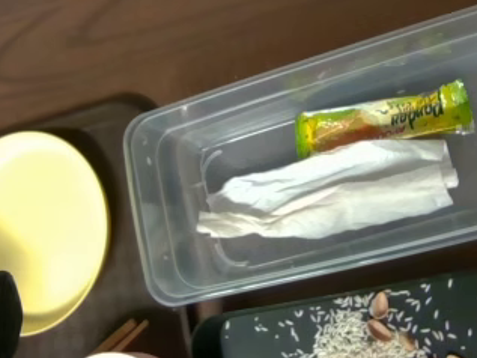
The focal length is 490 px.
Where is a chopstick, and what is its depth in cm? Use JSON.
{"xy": [130, 330], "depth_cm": 42.2}
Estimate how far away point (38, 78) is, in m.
0.50
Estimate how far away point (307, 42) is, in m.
0.42
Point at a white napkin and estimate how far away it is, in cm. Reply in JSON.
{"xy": [373, 182], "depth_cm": 35.8}
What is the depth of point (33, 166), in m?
0.48
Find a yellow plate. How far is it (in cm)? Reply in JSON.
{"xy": [26, 212], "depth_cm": 47.2}
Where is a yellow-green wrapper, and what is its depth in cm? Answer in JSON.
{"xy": [434, 112], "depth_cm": 36.4}
